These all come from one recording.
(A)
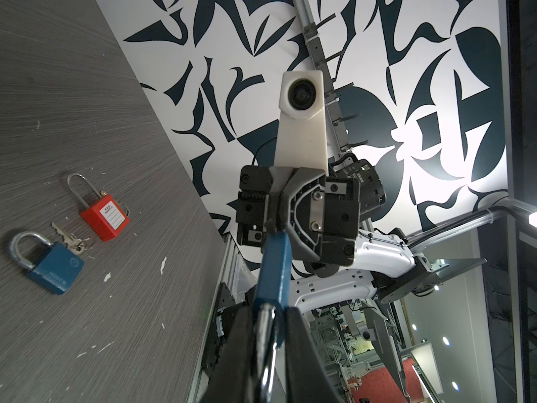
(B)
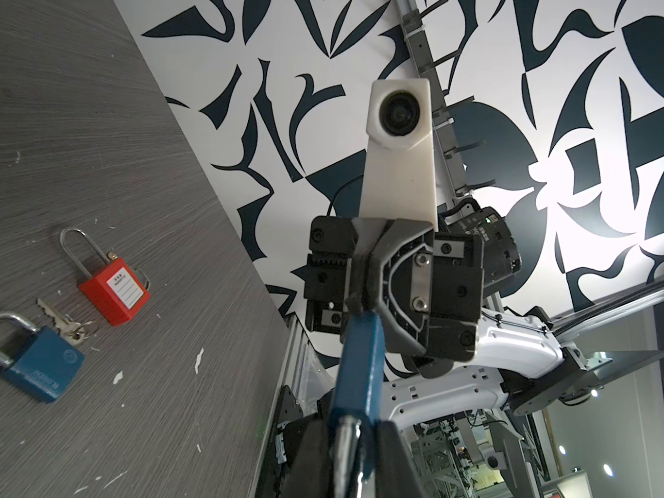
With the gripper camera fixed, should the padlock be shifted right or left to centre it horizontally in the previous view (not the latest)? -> Right
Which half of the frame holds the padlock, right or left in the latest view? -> Left
